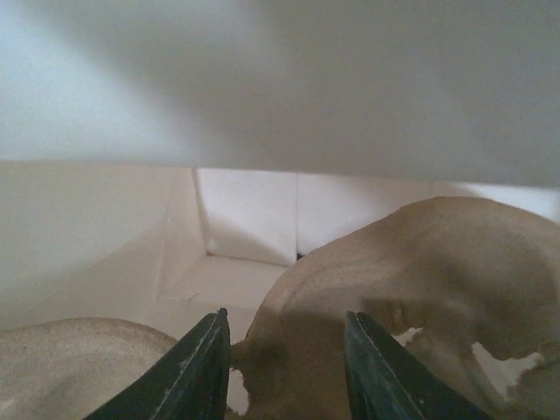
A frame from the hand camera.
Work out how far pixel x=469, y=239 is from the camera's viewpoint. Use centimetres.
8.3 cm

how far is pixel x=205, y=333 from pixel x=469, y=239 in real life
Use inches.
2.6 in

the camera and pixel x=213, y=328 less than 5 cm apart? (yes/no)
no

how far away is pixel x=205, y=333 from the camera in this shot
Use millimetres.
77 mm

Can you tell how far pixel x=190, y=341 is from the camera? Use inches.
2.9 in

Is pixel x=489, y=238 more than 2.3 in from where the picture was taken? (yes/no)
yes

